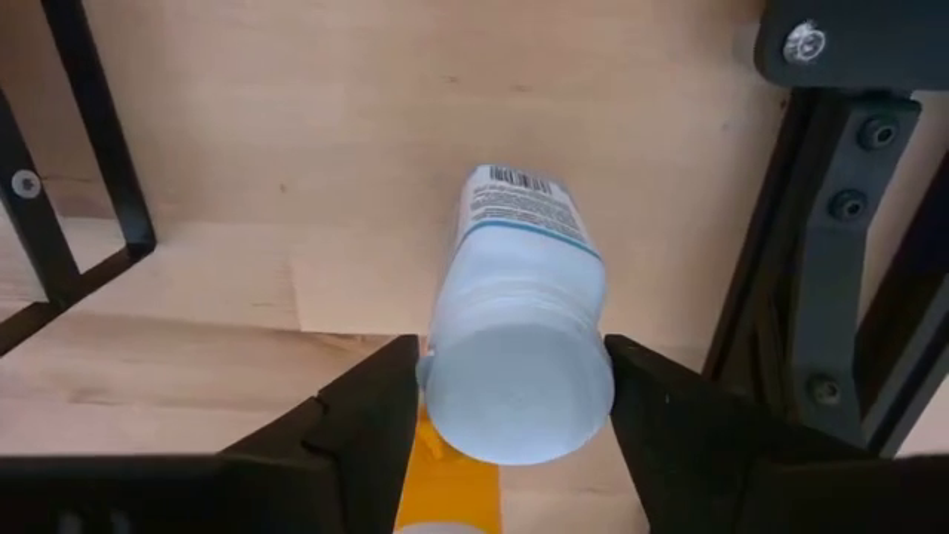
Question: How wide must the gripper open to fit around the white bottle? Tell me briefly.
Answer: A grasp on the white bottle requires a jaw opening of about 3.8 cm.

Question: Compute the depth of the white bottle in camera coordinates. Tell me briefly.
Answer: In camera coordinates, the white bottle has a depth of 9.5 cm.

